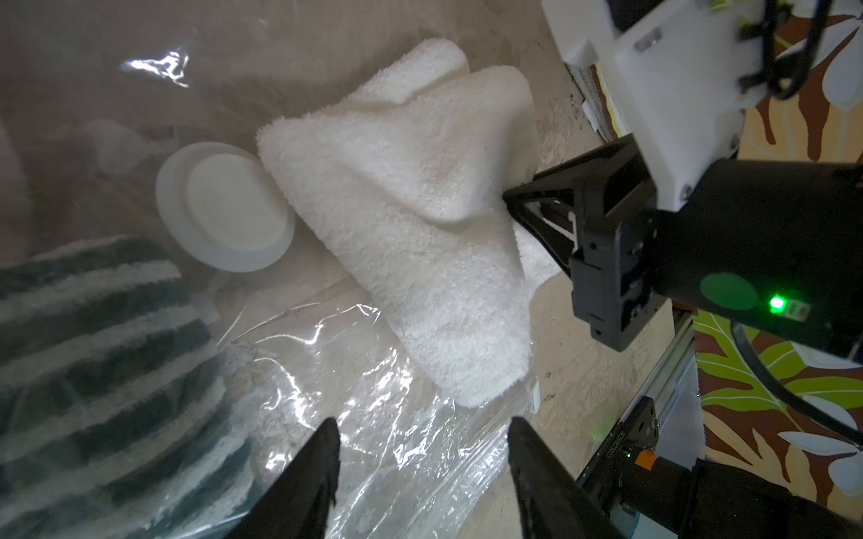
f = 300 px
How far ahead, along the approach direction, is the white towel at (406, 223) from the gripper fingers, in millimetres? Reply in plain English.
The forward distance from the fingertips along the approach axis to the white towel at (406, 223) is 81 millimetres.
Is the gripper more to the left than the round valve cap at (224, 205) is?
nope
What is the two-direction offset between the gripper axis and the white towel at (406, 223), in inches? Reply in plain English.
In the end effector's frame, pointing the fingers straight at the white towel at (406, 223) calls for a shift of 0.4 inches to the left and 1.5 inches up.
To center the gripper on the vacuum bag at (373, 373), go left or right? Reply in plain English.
The side of the gripper that the vacuum bag at (373, 373) is on is the left.
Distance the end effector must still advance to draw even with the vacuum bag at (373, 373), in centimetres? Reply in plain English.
The approach depth from the fingertips to the vacuum bag at (373, 373) is about 8.0 centimetres.
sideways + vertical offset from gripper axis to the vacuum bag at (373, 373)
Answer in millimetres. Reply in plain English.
To line the gripper up with the vacuum bag at (373, 373) in its own frame, it should move 35 millimetres to the left and 56 millimetres down.
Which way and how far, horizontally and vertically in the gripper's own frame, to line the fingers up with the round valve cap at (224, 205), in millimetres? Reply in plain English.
Aligning the claw with the round valve cap at (224, 205) in the gripper's own frame takes 83 millimetres to the left and 53 millimetres up.
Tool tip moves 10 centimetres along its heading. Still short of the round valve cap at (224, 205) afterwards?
nope
